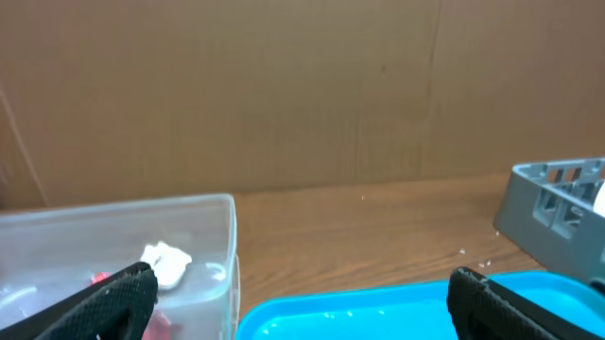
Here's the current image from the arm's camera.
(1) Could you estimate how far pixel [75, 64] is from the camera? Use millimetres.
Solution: 535 millimeters.
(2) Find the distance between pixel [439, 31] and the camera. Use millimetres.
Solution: 576 millimeters.
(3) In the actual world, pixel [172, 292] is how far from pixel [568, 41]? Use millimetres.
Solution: 845 millimeters.
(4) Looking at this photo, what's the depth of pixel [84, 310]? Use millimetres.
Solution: 66 millimeters.
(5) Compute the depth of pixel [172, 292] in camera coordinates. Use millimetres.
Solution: 389 millimeters.
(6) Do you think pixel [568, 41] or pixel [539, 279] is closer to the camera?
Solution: Pixel [539, 279].
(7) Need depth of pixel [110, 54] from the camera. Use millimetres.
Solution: 535 millimeters.
